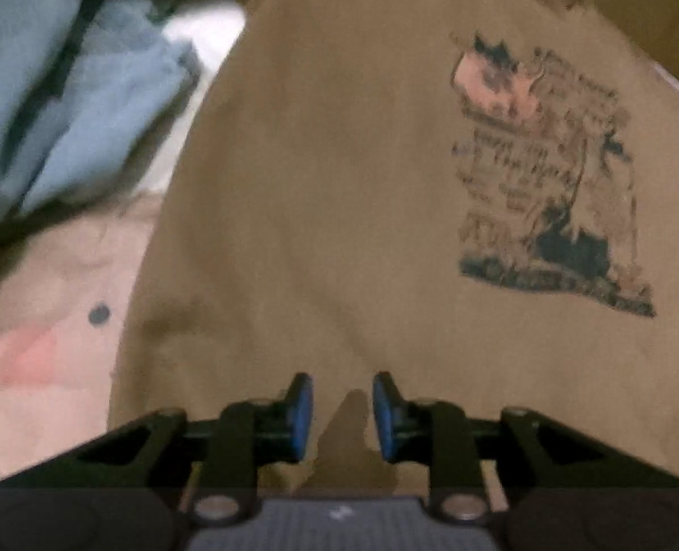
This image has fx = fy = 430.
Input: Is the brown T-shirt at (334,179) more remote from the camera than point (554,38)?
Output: no
